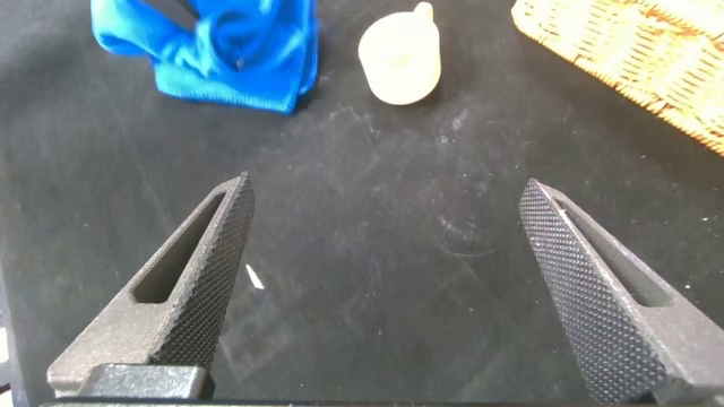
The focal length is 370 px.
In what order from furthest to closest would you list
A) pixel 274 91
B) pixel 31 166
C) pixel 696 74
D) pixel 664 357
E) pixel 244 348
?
pixel 31 166 > pixel 274 91 > pixel 244 348 > pixel 696 74 > pixel 664 357

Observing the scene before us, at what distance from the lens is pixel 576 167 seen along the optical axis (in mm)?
228

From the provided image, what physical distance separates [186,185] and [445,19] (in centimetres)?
25.2

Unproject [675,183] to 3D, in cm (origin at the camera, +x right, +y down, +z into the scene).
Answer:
(18.4, -1.4, 21.1)

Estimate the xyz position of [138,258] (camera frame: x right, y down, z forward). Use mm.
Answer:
(-175, 40, 289)

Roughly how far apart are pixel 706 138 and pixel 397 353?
0.217m

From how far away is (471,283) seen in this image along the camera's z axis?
221 millimetres

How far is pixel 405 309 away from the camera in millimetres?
225

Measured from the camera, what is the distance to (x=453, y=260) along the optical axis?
8.98 inches

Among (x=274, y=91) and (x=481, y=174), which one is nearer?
(x=481, y=174)

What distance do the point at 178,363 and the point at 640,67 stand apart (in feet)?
0.885

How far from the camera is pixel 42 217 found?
0.332 m

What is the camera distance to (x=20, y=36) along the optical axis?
451mm

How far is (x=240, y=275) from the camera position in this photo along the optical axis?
26.3cm

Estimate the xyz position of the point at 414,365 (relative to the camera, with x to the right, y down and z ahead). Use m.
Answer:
(0.032, 0.092, 0.212)

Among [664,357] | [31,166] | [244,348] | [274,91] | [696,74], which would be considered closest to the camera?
[664,357]

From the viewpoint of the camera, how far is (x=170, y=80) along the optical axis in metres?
0.309

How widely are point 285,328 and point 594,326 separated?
0.631 ft

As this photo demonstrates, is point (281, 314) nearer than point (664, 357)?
No

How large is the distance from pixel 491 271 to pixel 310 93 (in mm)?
198

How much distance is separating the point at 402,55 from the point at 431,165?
76 millimetres

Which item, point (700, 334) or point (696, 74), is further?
point (696, 74)

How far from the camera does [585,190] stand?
8.74 inches
